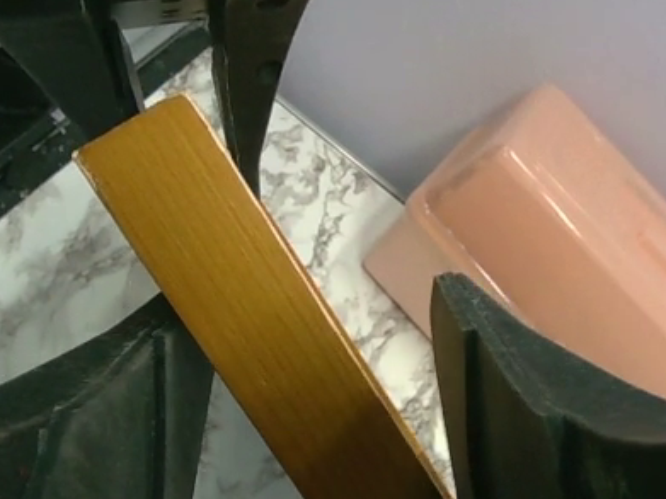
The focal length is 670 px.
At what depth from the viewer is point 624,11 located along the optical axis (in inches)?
24.65

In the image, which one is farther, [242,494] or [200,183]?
[242,494]

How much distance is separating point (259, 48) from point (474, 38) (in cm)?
57.4

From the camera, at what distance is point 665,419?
0.227 ft

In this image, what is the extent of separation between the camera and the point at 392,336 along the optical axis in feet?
2.190

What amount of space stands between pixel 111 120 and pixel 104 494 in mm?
125

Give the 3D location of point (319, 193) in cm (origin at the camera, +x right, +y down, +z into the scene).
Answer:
(-1.4, -6.1, 71.6)

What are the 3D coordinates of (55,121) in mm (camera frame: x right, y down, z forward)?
(-237, -110, 571)

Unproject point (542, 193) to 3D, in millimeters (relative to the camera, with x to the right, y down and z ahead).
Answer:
(176, -47, 553)

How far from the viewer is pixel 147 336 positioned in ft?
0.353

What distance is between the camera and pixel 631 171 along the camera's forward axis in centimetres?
66.6

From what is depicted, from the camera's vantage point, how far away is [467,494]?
120 mm

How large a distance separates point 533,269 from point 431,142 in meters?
0.257

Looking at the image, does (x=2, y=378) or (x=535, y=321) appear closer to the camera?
(x=2, y=378)

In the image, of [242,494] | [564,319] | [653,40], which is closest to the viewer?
[242,494]

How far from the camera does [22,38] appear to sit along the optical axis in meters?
0.144

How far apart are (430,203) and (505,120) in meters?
0.110

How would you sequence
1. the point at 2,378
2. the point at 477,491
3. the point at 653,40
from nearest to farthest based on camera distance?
the point at 477,491 → the point at 2,378 → the point at 653,40

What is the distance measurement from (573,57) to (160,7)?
57.3 centimetres

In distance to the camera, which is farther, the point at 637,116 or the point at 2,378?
the point at 637,116

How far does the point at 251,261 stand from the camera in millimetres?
117

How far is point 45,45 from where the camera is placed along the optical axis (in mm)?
148

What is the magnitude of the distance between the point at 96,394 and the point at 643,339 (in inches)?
22.39
